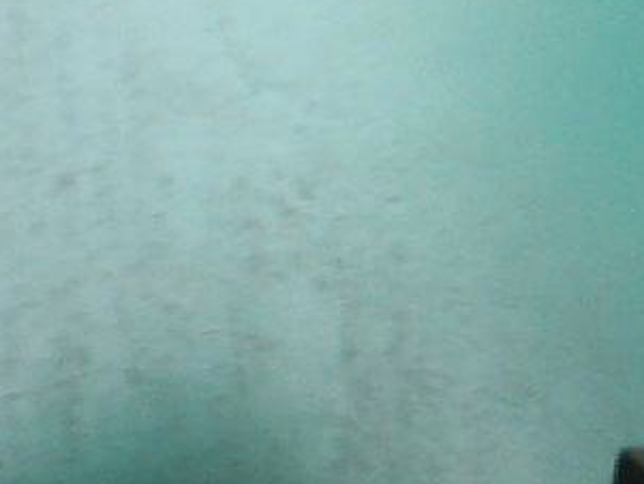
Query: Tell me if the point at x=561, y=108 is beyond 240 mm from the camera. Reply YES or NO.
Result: YES.
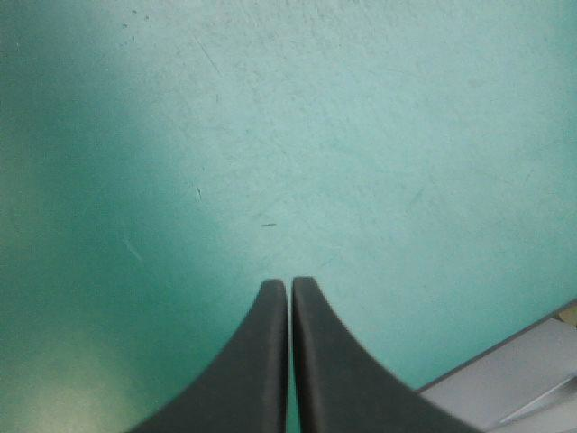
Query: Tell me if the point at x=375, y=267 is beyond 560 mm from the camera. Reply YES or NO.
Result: NO.
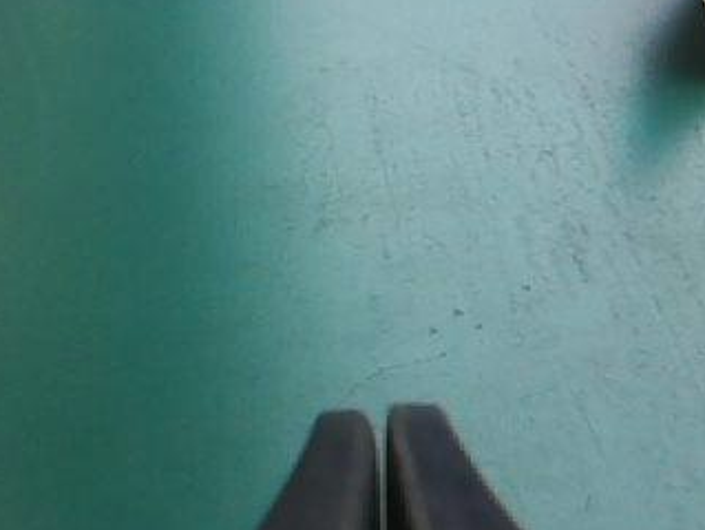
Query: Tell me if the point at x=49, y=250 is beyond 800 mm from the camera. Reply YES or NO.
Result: NO.
